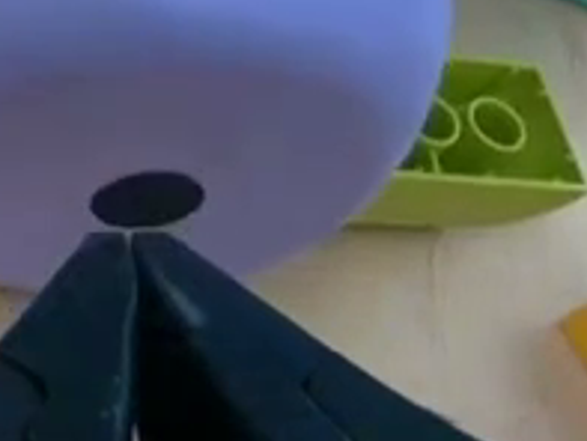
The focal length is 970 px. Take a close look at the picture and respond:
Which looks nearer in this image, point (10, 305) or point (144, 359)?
point (144, 359)

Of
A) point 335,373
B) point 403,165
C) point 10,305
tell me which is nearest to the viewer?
point 335,373

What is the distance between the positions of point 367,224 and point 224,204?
0.09 meters

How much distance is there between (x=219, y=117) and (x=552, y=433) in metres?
0.12

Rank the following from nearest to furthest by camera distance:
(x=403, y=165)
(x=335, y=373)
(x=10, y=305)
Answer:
(x=335, y=373) → (x=10, y=305) → (x=403, y=165)

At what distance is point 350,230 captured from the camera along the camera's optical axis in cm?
21.3

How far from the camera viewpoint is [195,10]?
0.344 ft

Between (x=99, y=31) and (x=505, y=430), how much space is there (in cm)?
13.4

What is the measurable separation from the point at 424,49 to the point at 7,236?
6.0 centimetres

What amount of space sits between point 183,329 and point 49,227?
0.173ft

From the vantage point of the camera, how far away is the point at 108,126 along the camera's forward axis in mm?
112

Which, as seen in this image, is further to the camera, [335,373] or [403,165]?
[403,165]

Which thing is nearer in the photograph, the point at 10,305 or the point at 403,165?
the point at 10,305

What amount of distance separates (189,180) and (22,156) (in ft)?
0.07

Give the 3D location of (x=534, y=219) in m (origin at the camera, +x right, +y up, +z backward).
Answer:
(0.052, 0.001, -0.239)

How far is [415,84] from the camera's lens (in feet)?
0.41

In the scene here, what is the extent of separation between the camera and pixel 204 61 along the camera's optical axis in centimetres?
10.7

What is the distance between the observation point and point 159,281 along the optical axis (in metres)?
0.09

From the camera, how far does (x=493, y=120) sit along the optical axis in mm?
219

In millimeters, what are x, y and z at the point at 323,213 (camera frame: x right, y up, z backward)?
(3, 1, -134)

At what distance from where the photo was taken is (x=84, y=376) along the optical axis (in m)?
0.07

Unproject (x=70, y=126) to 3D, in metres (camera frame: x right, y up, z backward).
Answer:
(-0.026, 0.011, -0.111)

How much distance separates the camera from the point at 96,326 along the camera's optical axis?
0.08 meters
